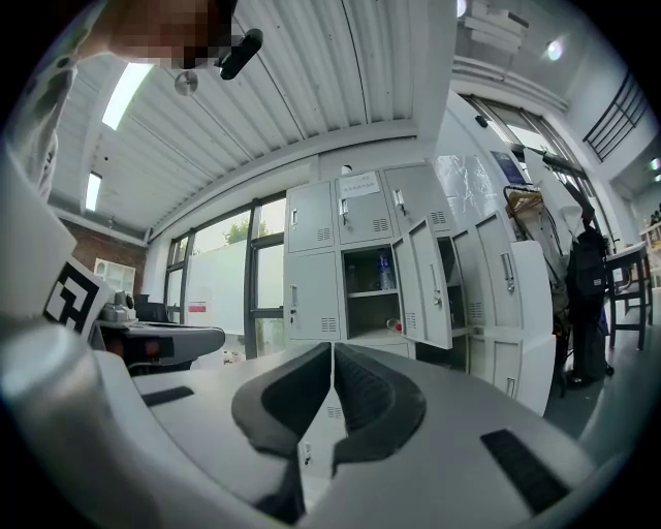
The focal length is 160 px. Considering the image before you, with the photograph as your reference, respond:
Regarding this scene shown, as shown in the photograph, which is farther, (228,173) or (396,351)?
(228,173)

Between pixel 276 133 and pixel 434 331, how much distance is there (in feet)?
7.20

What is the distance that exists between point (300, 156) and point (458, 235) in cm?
174.1

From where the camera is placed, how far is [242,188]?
1.77 metres

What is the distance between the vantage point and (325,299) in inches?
28.61

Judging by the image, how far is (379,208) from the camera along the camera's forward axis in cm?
75.4

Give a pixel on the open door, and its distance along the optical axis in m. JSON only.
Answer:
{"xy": [428, 281], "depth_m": 0.476}

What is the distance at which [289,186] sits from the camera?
6.146 ft

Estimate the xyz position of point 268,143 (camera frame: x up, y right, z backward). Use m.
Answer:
(1.463, -0.775, -1.503)

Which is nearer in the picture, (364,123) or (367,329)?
(367,329)

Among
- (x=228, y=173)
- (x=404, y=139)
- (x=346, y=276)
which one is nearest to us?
(x=346, y=276)

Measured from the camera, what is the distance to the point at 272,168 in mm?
1660

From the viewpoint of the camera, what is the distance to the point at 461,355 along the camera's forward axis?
0.55 meters

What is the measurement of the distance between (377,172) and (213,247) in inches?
104.13

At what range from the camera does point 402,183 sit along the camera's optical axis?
749mm

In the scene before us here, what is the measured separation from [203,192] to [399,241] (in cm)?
280.6

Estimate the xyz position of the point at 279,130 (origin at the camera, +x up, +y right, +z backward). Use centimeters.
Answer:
(150.6, -59.7, -137.0)

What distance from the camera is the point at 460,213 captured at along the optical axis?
694mm
